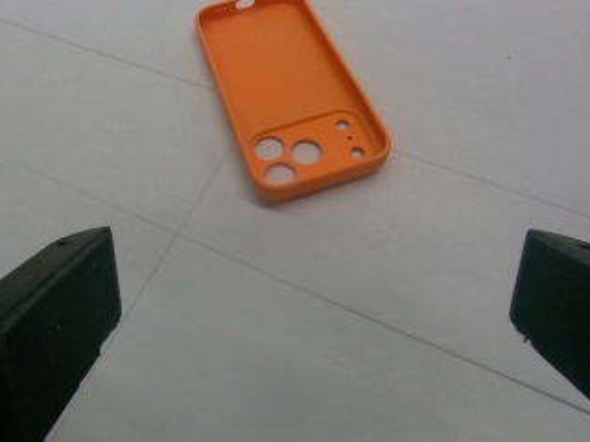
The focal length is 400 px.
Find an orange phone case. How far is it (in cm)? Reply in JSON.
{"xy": [310, 131], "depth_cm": 22.9}
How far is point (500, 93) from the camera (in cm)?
23.8
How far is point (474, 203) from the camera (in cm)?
20.6
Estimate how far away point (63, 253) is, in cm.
7.8
